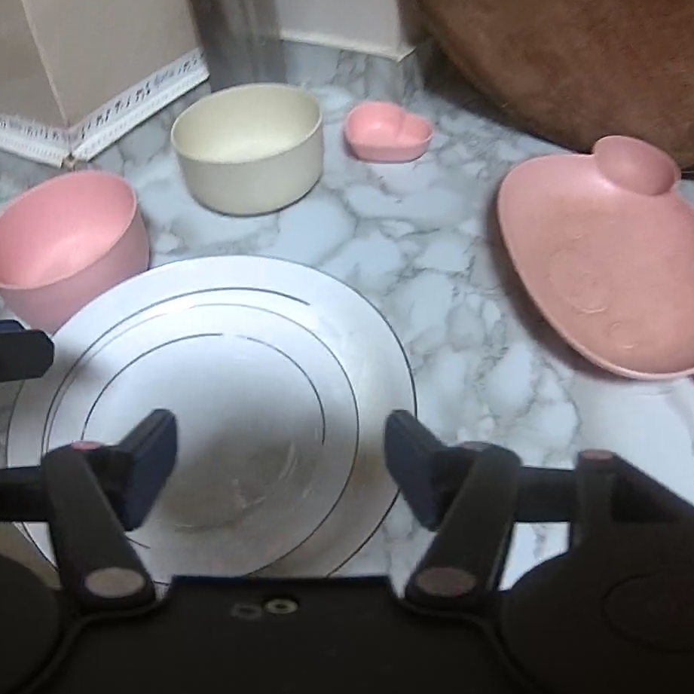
In this picture, how far from the camera is the marble counter near [446, 259] (inches)? Write "skip" for anything that's not in the picture.
14.2 in.
Do you have the pink bowl in sight? True or false?
True.
The small heart dish — depth (inches)? Write "skip" for anything that's not in the picture.
18.3 in.
Find the pink animal plate and give the pixel. Write "skip" for anything that's not in the picture.
[634, 273]
